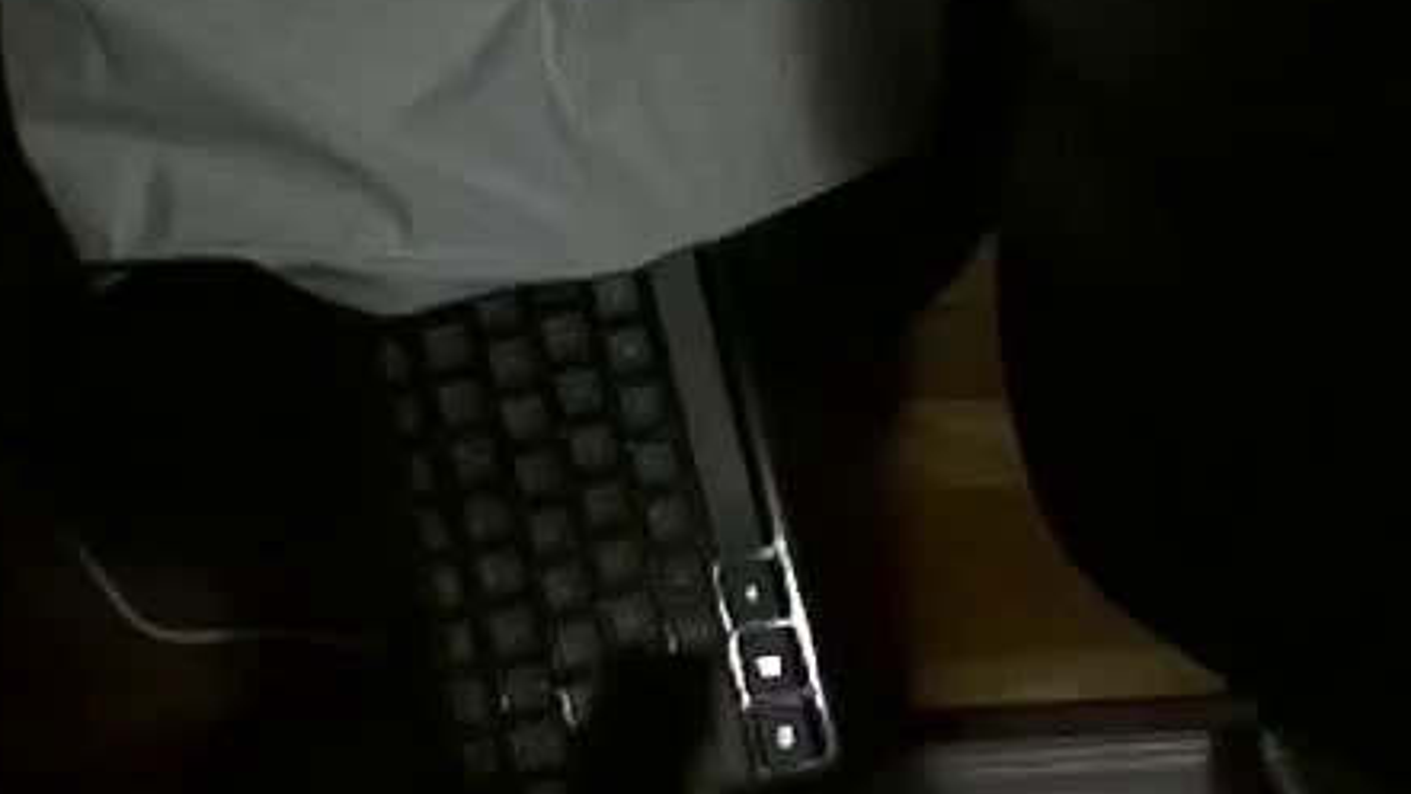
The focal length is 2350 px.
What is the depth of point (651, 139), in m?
0.766
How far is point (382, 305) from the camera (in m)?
0.747
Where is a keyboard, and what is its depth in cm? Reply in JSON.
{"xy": [596, 517], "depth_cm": 76.4}
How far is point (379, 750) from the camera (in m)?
0.782
